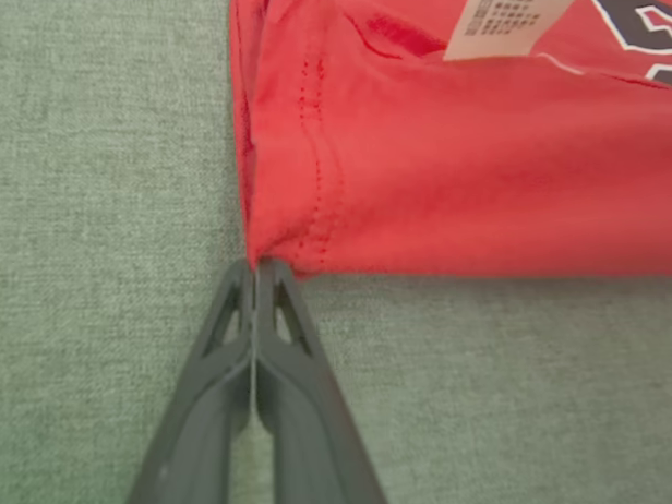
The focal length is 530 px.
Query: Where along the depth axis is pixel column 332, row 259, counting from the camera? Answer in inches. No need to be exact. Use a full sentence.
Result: In this image, the depth of pixel column 332, row 259 is roughly 5 inches.
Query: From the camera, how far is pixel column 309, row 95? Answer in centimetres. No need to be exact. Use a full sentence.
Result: The camera is separated from pixel column 309, row 95 by 15 centimetres.
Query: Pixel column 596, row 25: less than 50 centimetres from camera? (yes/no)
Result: Yes
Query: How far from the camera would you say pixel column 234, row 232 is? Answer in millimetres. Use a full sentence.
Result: Measured from the camera, pixel column 234, row 232 is 127 millimetres away.
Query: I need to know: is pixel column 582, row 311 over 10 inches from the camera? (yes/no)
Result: No
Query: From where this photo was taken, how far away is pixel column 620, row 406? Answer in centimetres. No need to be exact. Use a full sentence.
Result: The distance between the lens and pixel column 620, row 406 is 14 centimetres.
